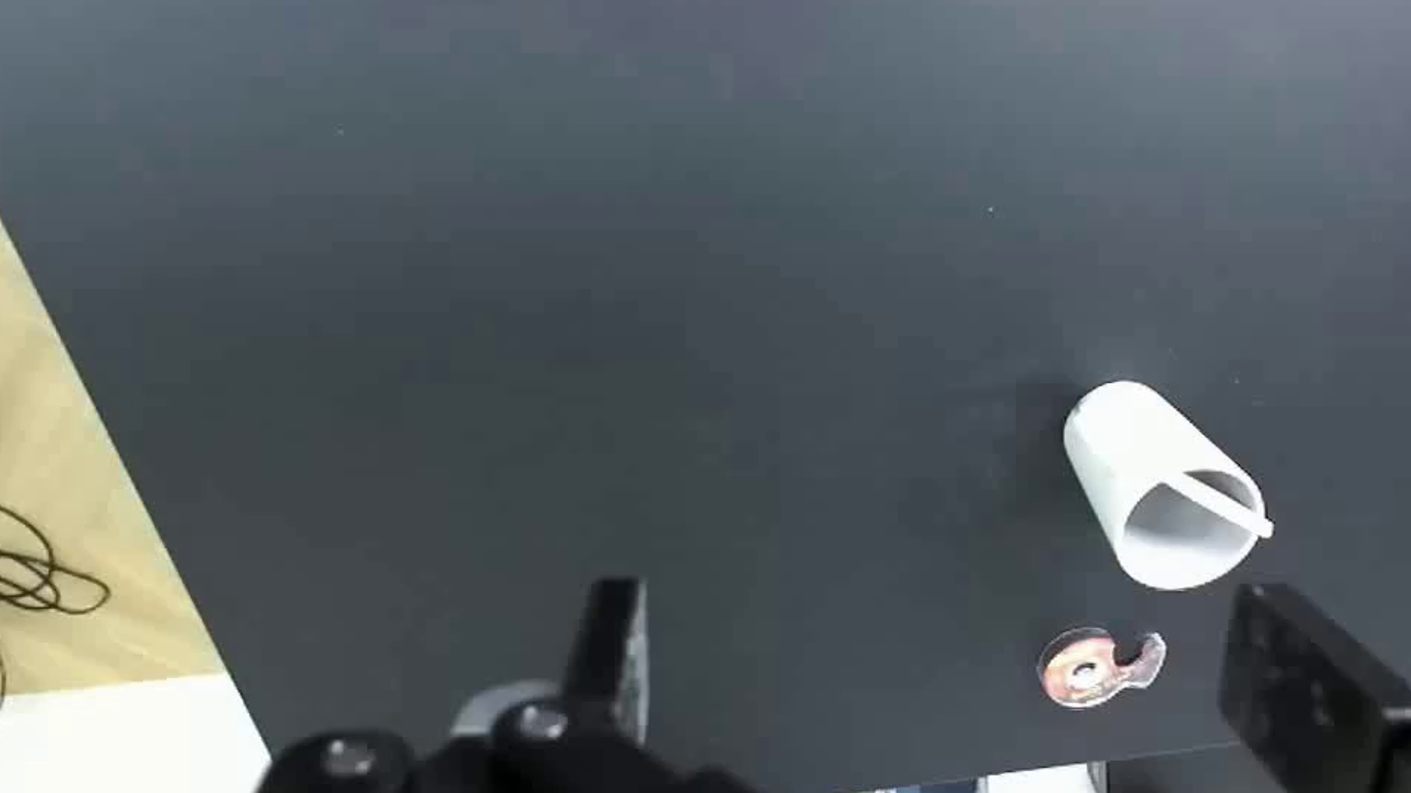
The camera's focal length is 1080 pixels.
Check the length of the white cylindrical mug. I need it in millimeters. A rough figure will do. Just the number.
139
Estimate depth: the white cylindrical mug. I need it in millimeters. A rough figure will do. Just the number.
643
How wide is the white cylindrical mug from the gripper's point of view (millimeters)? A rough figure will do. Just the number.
78
